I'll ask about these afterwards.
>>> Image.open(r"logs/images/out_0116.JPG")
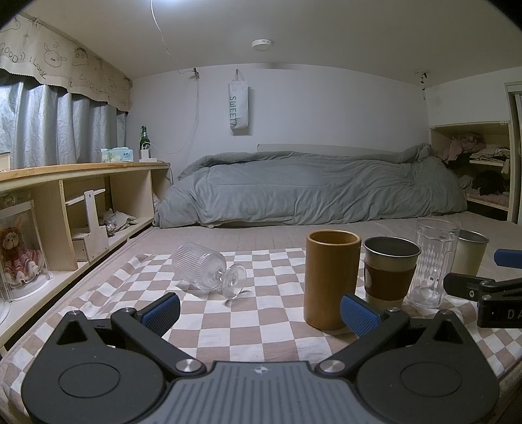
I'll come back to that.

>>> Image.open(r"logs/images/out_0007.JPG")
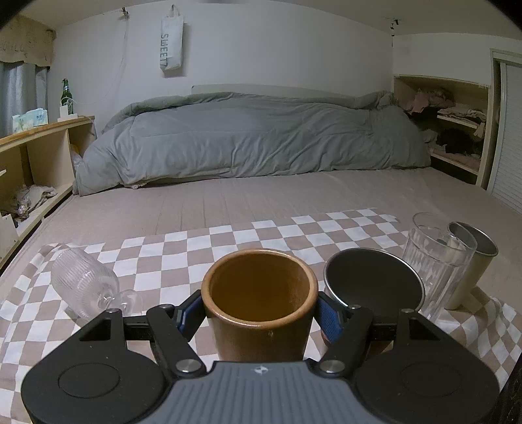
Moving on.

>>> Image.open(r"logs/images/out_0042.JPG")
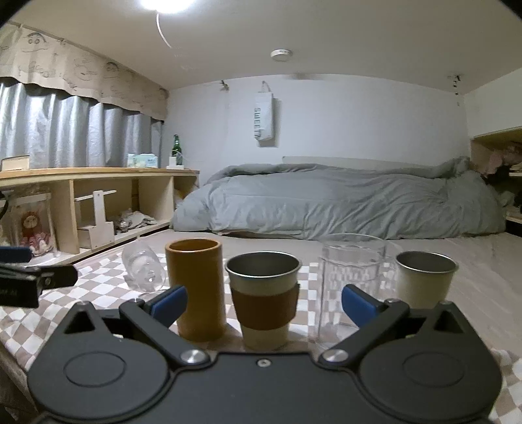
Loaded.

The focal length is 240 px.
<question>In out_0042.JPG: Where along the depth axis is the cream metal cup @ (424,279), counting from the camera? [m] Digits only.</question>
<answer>0.22</answer>
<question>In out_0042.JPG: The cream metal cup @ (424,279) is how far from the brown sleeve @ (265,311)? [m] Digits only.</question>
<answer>0.18</answer>
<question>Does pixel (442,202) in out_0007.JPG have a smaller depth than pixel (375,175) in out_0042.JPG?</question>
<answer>Yes</answer>
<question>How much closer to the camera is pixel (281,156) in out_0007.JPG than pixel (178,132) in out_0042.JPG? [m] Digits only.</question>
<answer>0.57</answer>
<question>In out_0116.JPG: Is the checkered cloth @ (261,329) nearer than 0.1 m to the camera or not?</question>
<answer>No</answer>
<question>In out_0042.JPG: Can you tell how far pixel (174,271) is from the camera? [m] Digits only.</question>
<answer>0.27</answer>
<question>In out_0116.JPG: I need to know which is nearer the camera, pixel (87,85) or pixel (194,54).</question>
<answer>pixel (87,85)</answer>
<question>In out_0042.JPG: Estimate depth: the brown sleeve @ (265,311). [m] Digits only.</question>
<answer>0.25</answer>
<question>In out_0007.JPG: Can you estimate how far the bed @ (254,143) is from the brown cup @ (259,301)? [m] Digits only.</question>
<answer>0.92</answer>
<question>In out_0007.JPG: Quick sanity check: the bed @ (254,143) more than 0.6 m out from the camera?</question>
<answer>Yes</answer>
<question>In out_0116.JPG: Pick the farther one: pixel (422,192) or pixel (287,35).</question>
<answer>pixel (422,192)</answer>
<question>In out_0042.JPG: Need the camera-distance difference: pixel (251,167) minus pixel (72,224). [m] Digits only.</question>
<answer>0.83</answer>
